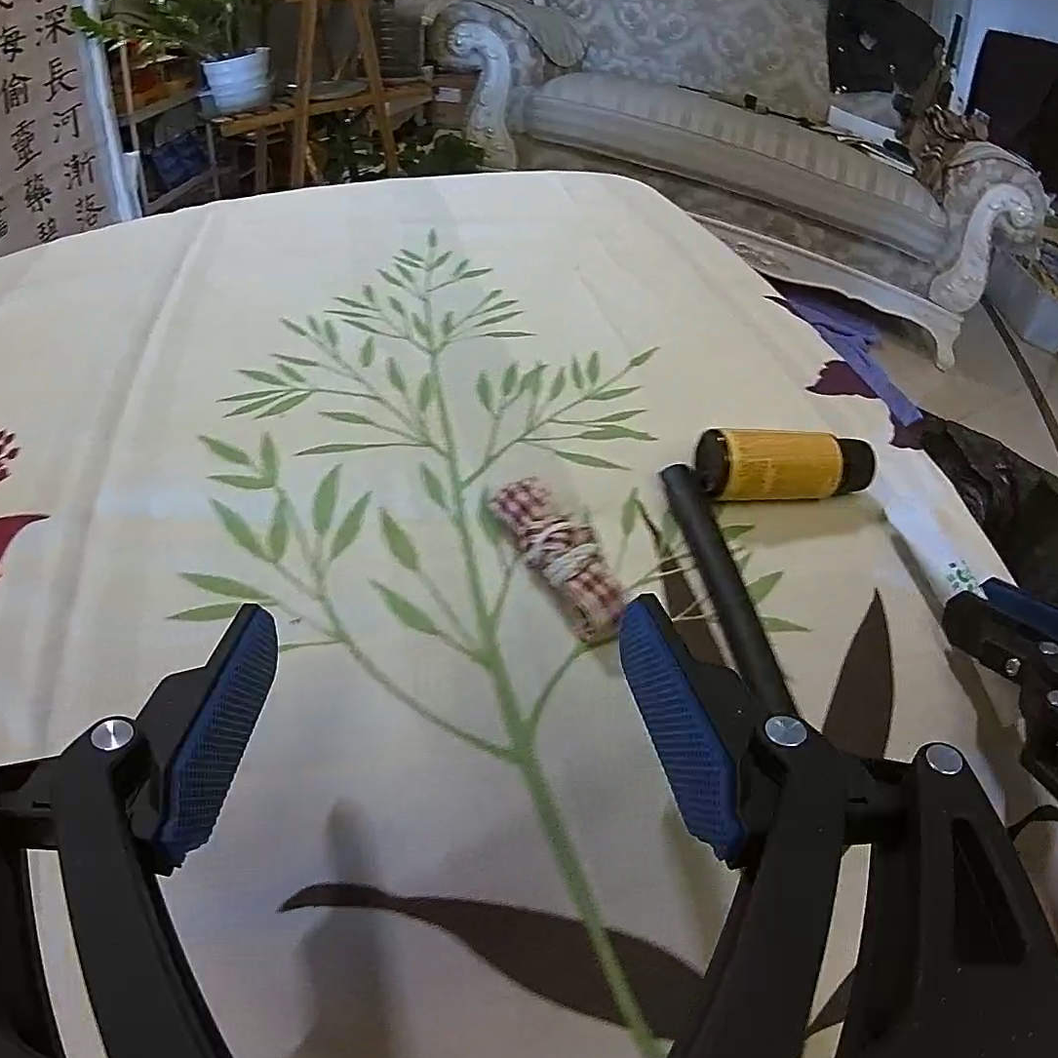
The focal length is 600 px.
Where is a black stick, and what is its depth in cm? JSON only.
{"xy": [723, 577], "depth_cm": 16.0}
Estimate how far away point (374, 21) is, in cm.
109.6
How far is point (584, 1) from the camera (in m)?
1.659
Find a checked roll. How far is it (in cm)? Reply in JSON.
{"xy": [557, 563], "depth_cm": 15.8}
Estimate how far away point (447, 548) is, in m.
0.175
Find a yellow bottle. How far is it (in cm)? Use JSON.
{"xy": [781, 465], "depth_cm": 17.4}
